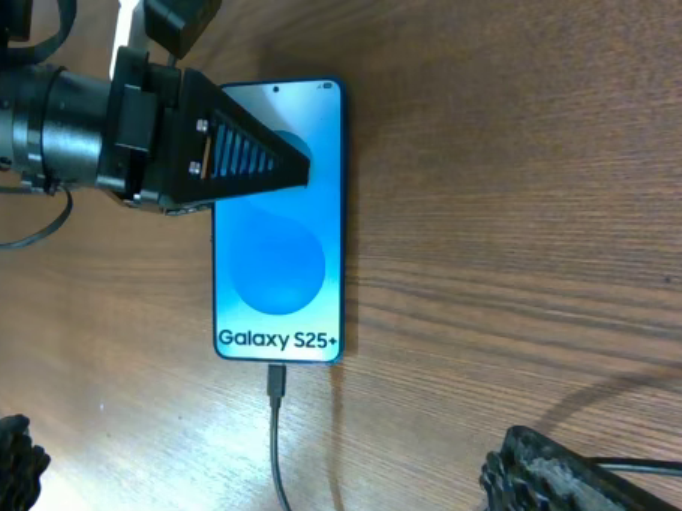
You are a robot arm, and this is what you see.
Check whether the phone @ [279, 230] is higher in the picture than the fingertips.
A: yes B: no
A: yes
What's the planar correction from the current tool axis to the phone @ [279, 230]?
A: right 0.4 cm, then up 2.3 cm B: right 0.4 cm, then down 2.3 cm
B: right 0.4 cm, then down 2.3 cm
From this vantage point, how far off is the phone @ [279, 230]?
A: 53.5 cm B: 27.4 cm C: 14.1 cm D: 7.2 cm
B: 27.4 cm
